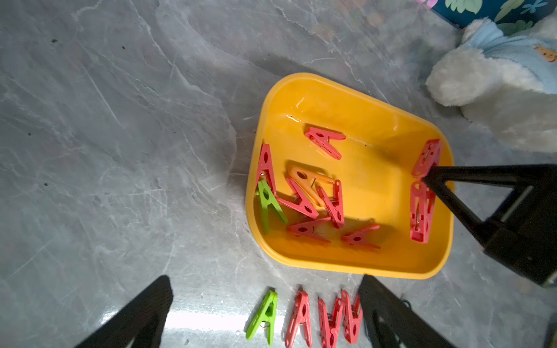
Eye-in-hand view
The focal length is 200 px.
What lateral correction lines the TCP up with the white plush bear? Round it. right 12 inches
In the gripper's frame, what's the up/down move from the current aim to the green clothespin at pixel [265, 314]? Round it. down 5 inches
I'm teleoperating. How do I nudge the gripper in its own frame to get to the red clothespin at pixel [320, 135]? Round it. right 3 inches, up 1 inch and forward 7 inches
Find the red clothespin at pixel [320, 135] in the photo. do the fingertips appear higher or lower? lower
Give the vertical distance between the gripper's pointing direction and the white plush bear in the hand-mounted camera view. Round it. up 3 inches
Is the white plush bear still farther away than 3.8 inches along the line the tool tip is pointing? yes
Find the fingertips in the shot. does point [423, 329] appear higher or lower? lower
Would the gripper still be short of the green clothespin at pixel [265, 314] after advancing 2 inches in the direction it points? yes
